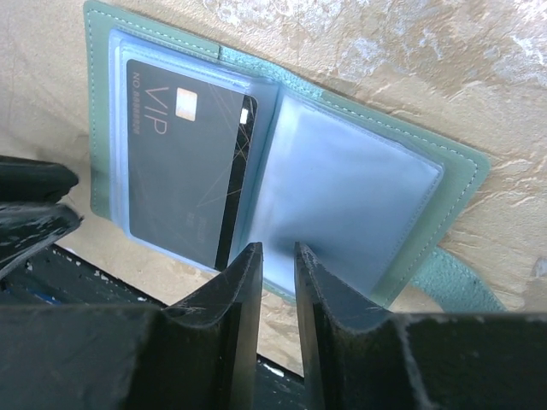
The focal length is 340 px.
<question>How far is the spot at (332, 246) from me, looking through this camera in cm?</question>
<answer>about 13.9 centimetres</answer>
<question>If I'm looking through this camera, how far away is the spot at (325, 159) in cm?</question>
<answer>about 12.3 centimetres</answer>
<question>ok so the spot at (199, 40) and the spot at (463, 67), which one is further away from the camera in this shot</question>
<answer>the spot at (199, 40)</answer>
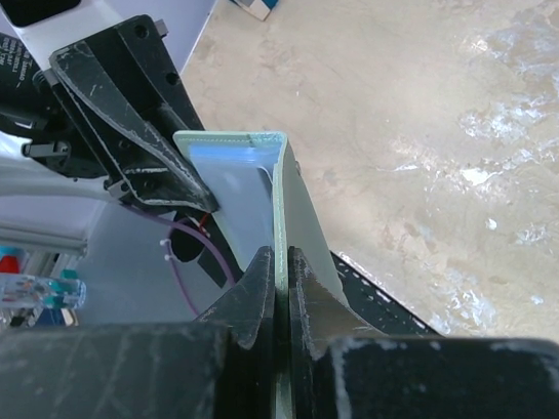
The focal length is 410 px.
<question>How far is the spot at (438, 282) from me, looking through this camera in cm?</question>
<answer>about 36.9 centimetres</answer>
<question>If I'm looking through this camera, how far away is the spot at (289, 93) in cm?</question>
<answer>about 53.8 centimetres</answer>
